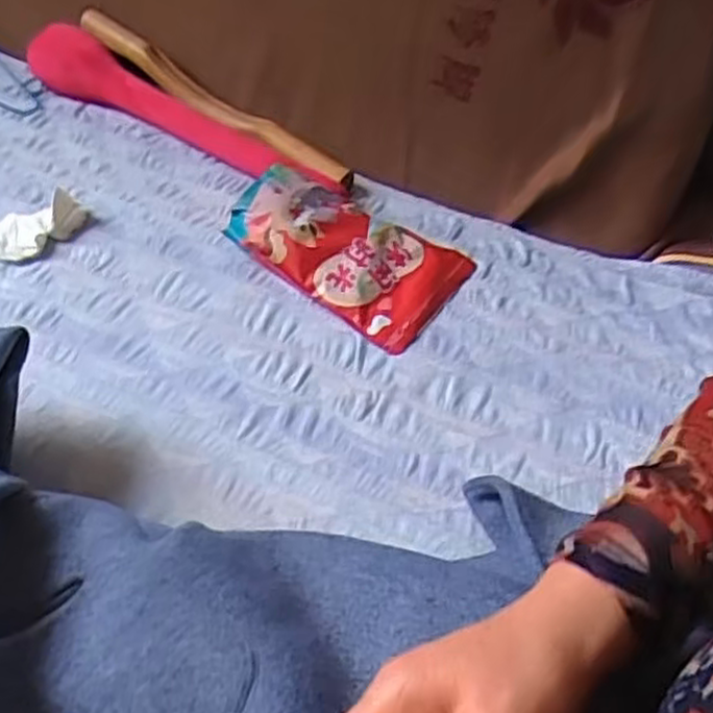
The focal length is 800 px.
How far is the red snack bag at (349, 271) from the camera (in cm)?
74.3
